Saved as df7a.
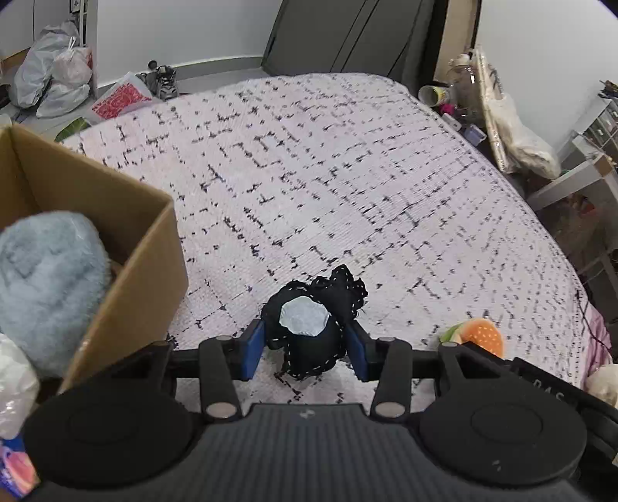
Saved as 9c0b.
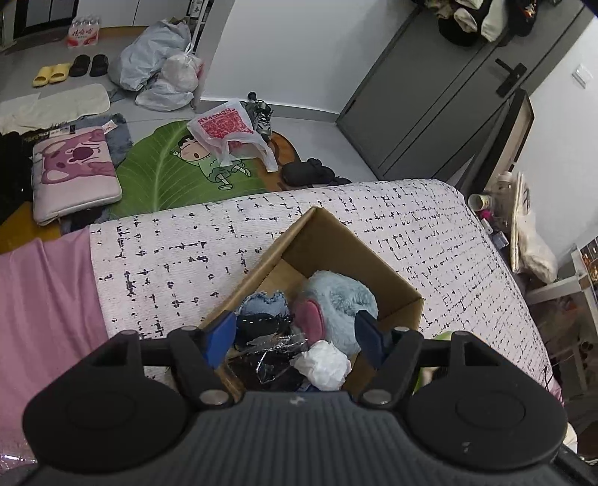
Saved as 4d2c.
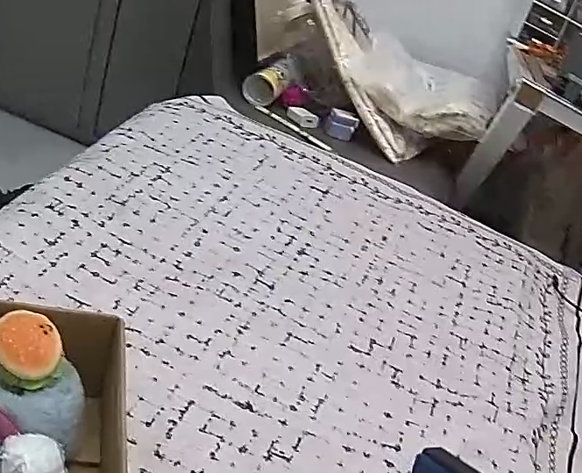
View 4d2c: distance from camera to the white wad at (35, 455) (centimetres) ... 38
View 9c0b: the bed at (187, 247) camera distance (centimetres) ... 28
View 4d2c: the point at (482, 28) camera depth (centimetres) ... 130
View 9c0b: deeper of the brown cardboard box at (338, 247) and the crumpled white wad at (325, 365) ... brown cardboard box
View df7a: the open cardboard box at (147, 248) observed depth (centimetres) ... 10
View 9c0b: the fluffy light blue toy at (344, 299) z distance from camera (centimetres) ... 26
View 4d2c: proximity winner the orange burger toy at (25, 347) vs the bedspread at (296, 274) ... orange burger toy
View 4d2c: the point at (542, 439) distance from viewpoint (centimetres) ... 63
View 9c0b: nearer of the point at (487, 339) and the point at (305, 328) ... point at (305, 328)
